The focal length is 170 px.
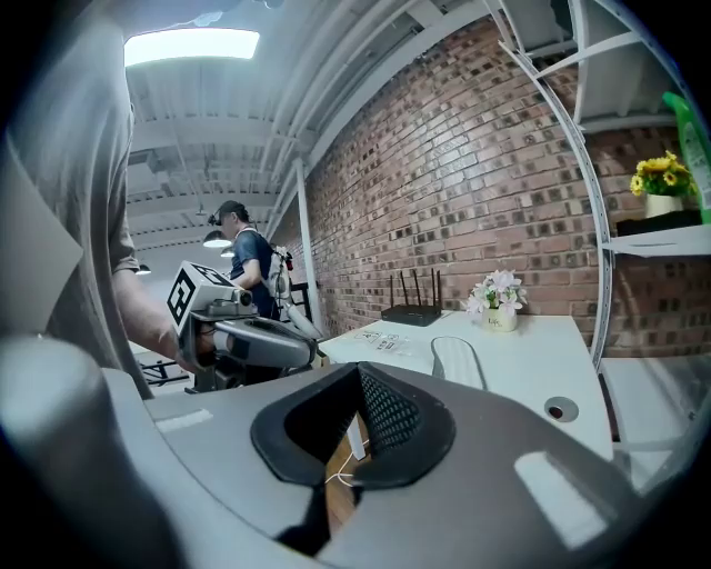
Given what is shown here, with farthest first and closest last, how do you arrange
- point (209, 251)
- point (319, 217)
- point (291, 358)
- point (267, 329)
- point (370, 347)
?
point (209, 251) → point (319, 217) → point (370, 347) → point (267, 329) → point (291, 358)

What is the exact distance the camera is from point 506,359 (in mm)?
315

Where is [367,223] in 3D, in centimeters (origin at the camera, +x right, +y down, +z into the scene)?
(6.0, -41.4, 121.9)

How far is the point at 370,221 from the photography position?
3.889ft

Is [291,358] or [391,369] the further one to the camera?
[291,358]

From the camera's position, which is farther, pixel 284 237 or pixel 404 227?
pixel 284 237

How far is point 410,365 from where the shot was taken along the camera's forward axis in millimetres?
410

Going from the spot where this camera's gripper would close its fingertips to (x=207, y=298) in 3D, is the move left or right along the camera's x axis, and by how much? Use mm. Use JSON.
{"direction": "left", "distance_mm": 160}

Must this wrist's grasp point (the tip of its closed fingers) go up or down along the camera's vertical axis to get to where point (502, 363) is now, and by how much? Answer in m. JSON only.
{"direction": "down", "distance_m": 0.152}

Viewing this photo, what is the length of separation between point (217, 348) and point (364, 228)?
3.985 ft

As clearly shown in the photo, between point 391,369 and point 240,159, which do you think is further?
point 240,159

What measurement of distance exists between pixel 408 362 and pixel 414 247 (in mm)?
673

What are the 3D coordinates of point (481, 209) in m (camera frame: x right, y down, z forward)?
(0.533, -0.304, 0.605)

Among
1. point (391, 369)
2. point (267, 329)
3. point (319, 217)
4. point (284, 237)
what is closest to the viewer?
point (391, 369)

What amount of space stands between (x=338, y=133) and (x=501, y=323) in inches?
75.55

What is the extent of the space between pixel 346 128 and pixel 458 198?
4.204 feet

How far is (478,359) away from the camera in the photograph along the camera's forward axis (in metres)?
0.355

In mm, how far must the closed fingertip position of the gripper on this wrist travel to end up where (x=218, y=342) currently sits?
136

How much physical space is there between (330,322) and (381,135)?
190.4 cm

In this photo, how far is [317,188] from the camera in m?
1.799

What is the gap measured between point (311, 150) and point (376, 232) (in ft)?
5.451

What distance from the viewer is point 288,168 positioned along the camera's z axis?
6.873ft

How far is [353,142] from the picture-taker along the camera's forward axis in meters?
1.185

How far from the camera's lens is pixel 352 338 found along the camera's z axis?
2.163 feet

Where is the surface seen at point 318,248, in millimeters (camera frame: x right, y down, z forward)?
(-485, -366, 1944)

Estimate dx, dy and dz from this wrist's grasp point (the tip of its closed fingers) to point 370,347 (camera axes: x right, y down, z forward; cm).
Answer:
(4.6, 18.4, 45.1)

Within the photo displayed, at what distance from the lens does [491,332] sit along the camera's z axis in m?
0.467
